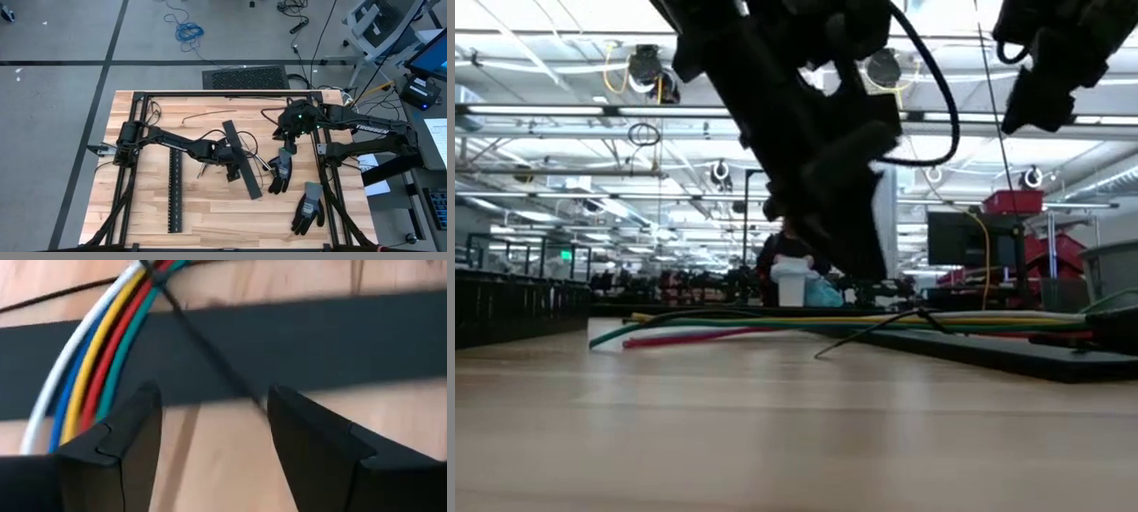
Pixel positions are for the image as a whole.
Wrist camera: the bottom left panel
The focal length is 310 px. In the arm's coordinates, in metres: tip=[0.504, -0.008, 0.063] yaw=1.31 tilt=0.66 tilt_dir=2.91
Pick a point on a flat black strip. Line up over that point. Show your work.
Flat black strip: at (339, 344)
Where the gripper would land: (213, 414)
Error right in the image ≈ 0.067 m
Error up in the image ≈ 0.036 m
Image right, in the arm's axes = (cos(yaw), sin(yaw)) = (cos(1.31), sin(1.31)) = (0.258, 0.966)
Image up, in the arm's axes = (-sin(yaw), cos(yaw)) = (-0.966, 0.258)
Move = error right × image right + error up × image up = 0.067 × (0.258, 0.966) + 0.036 × (-0.966, 0.258) = (-0.017, 0.074) m
Target = tip + move = (0.504, -0.008) + (-0.017, 0.074) = (0.487, 0.066) m
Distance to move = √((-0.017)² + 0.074²) = 0.076 m
Lined up before moving (within 0.02 m)? 0.076 ≥ 0.02, so no
